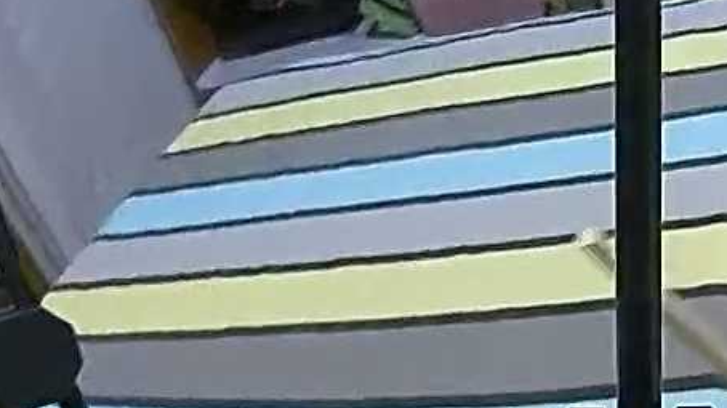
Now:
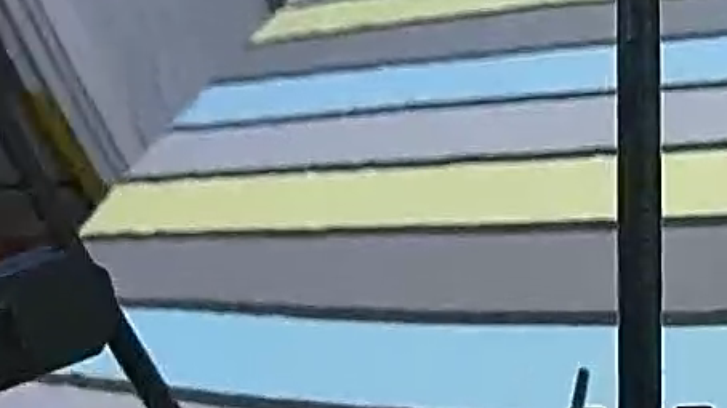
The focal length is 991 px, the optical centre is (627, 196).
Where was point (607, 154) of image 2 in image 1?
[473, 251]
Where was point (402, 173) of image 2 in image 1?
[296, 275]
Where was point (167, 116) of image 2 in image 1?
[100, 217]
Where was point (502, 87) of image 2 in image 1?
[385, 190]
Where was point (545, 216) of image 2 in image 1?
[417, 311]
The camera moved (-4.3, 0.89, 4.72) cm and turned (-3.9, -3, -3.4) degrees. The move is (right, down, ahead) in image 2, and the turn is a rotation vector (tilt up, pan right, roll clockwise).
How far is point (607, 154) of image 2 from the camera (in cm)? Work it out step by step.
Same point in image 1: (473, 251)
Lens distortion: small
Corrected for the turn = (473, 251) rotated by (3.9, 3, 3.4) degrees = (525, 176)
Shift in x = 525 - 607 = -82 px
Pixels from centre = 525 - 627 = -102 px
Depth = (focal length × move right - pixels from centre × move ahead) / shift = (991 × (-4.3) - (-102) × 4.72) / (-82) = (-4261.3 - (-481.44)) / (-82) = -3779.86 / (-82) = 46.1 cm
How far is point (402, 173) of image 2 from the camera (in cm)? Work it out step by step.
Same point in image 1: (296, 275)
Lens distortion: too large to triangulate
Depth by eye ≈ 48.0 cm
